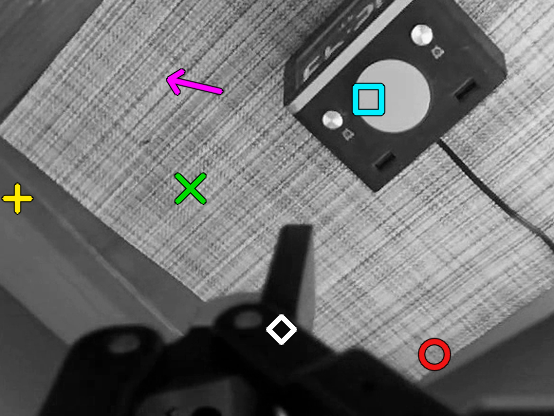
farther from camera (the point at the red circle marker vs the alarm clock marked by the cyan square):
The point at the red circle marker.
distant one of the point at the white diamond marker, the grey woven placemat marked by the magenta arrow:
The grey woven placemat marked by the magenta arrow.
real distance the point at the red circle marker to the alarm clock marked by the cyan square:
22.9 cm.
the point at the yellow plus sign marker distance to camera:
50.8 cm.
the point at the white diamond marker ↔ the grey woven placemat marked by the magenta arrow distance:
34.5 cm.
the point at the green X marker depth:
47.3 cm.
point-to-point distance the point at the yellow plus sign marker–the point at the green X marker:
12.5 cm.
